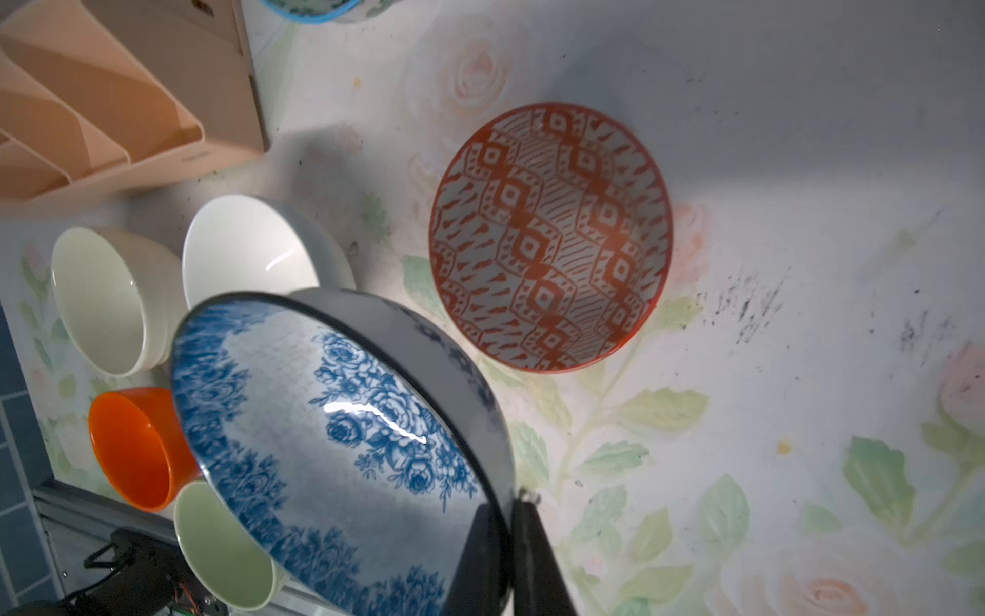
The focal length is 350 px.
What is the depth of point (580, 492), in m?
0.249
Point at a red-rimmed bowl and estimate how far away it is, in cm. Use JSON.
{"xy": [552, 229], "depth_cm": 20.1}
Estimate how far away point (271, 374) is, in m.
0.128
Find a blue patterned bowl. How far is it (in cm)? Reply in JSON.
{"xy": [347, 435], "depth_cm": 14.5}
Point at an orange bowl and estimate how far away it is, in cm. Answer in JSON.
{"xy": [149, 465], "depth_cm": 35.1}
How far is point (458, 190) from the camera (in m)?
0.175
